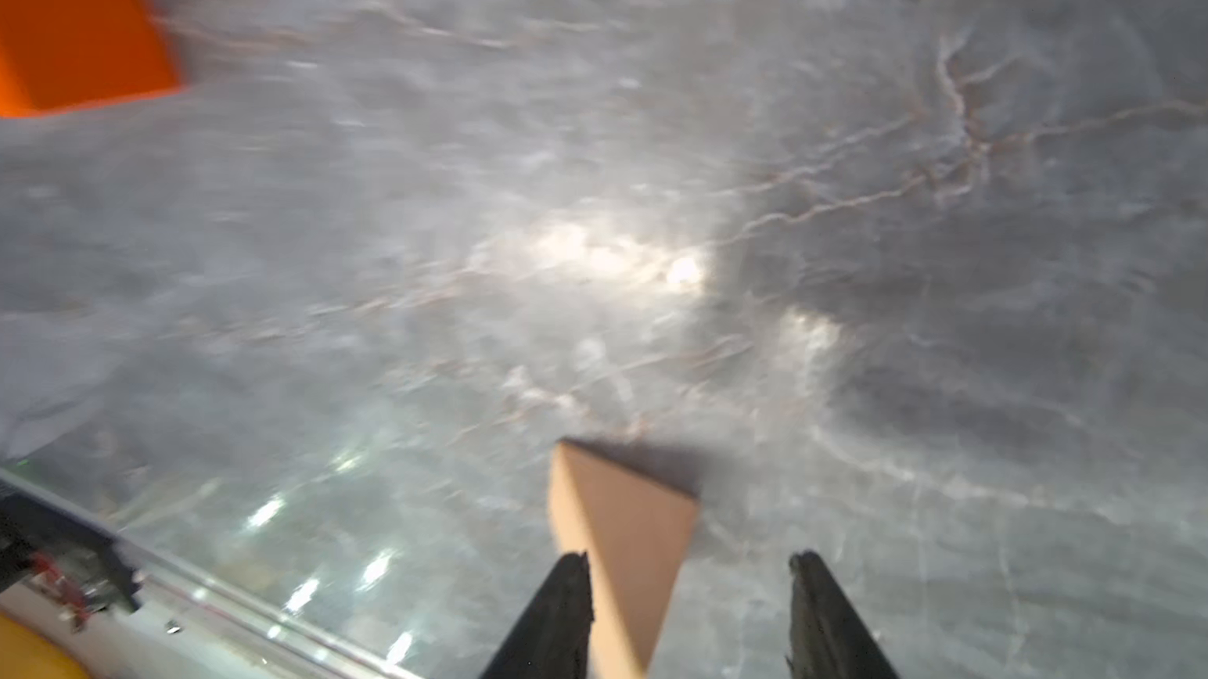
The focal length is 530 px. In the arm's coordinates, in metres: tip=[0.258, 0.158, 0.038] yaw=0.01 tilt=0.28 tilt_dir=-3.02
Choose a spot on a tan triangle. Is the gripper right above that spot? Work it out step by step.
Tan triangle: pixel (620, 519)
Going straight down, the gripper lands at: (726, 447)
Offset right in the picture ≈ -0.023 m
Offset up in the picture ≈ -0.018 m
Picture right, in the arm's axes = (cos(yaw), sin(yaw)) = (cos(0.01), sin(0.01)) = (1.000, 0.010)
Picture up, in the arm's axes = (-sin(yaw), cos(yaw)) = (-0.010, 1.000)
Move = offset right · picture right + offset up · picture up = -0.023 · (1.000, 0.010) + (-0.018) · (-0.010, 1.000) = (-0.023, -0.018) m
New position = tip + move = (0.258, 0.158) + (-0.023, -0.018) = (0.235, 0.140) m
Distance to move = √((-0.023)² + (-0.018)²) = 0.029 m
Lined up (within 0.02 m)? 0.029 ≥ 0.02, so no
